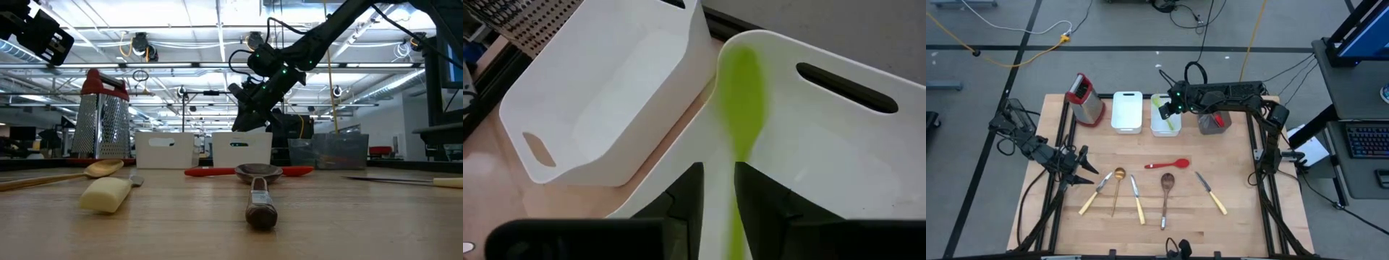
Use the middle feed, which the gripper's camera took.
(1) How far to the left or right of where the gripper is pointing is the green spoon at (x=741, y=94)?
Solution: That's 23 mm right.
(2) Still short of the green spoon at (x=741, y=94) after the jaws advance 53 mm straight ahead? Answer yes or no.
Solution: yes
